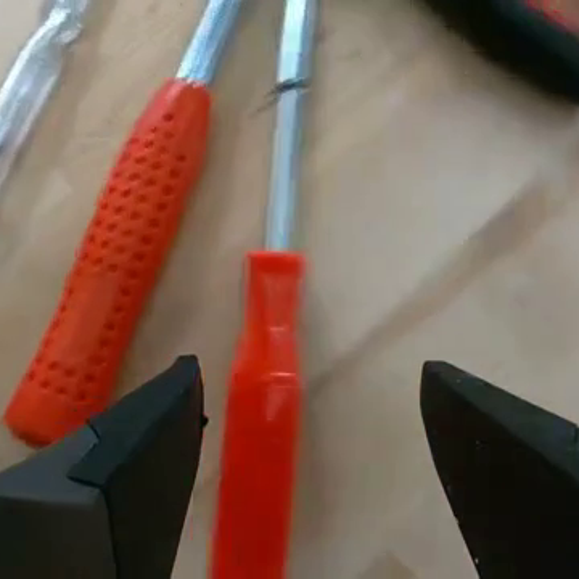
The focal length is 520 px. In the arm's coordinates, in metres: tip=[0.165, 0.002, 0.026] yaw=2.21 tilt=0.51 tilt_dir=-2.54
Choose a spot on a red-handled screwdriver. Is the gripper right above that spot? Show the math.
Red-handled screwdriver: pixel (66, 388)
Going straight down, the gripper lands at: (300, 383)
Error right in the image ≈ -0.061 m
Error up in the image ≈ -0.001 m
Image right, in the arm's axes = (cos(yaw), sin(yaw)) = (cos(2.21), sin(2.21)) = (-0.597, 0.803)
Image up, in the arm's axes = (-sin(yaw), cos(yaw)) = (-0.803, -0.597)
Move = error right * image right + error up * image up = -0.061 * (-0.597, 0.803) + (-0.001) * (-0.803, -0.597) = (0.037, -0.048) m
Goal = tip + move = (0.165, 0.002) + (0.037, -0.048) = (0.202, -0.046) m
Length of the move = sqrt(0.037^2 + (-0.048)^2) = 0.061 m
Lined up (within 0.02 m)? 0.061 >= 0.02, so no
